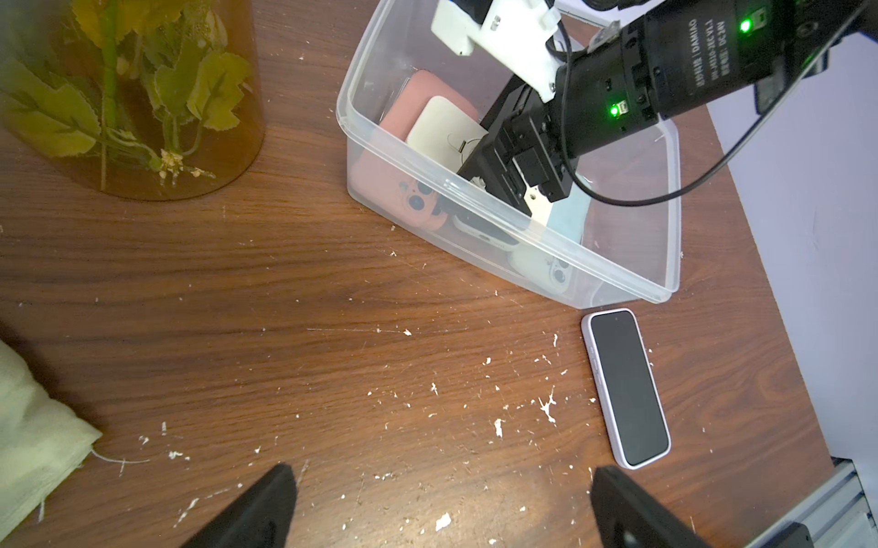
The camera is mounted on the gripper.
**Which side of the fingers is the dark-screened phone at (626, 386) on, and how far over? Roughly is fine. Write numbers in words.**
Twenty centimetres right

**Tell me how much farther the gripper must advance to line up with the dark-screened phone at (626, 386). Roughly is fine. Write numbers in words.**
Nineteen centimetres

